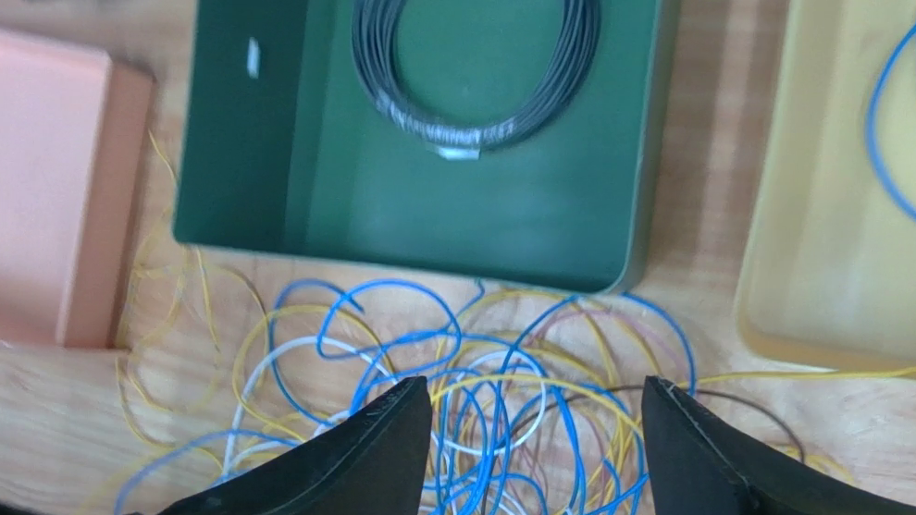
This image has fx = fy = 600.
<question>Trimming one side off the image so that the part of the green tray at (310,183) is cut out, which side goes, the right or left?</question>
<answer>left</answer>
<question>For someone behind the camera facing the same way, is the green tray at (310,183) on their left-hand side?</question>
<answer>yes</answer>
